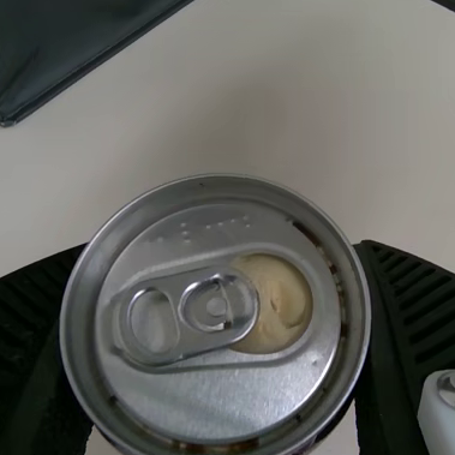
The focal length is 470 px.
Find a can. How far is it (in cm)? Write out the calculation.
Position in the image: (185, 383)
Edge pixels: (125, 454), (305, 199)
Span in pixels = sqrt((305 - 125)**2 + (454 - 199)**2) = 312 px
Actual span ~ 5.7 cm
Depth = focal length * actual span / span in pixels = 470 * 5.7 / 312 = 8.6 cm
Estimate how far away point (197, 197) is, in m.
0.099
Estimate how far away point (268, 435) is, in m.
0.081
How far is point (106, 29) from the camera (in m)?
0.300
